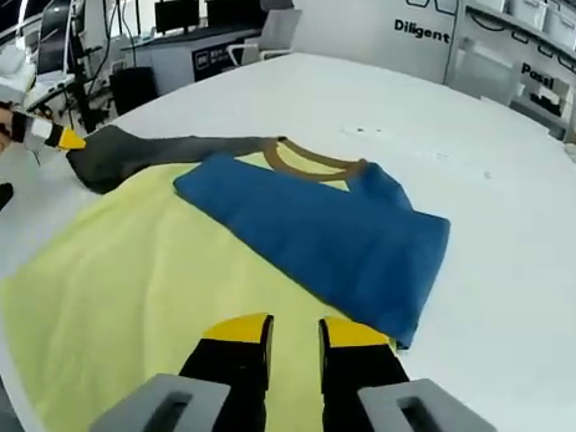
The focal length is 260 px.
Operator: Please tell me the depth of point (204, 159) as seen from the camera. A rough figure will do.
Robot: The depth is 13 inches.
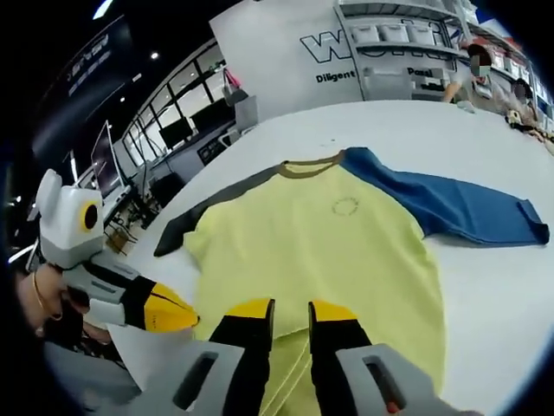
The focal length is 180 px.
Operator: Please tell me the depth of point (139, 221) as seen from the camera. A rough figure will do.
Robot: The depth is 107 inches.
